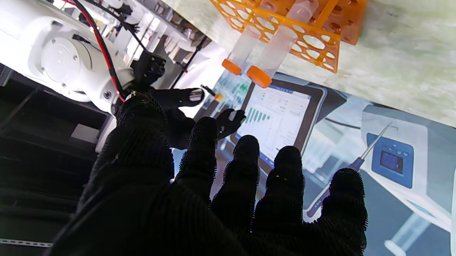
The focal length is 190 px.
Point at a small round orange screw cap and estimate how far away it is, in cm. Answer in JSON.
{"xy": [257, 75], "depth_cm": 25.7}
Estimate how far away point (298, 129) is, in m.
0.72
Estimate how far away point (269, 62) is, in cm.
25.5
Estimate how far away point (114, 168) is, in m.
0.06
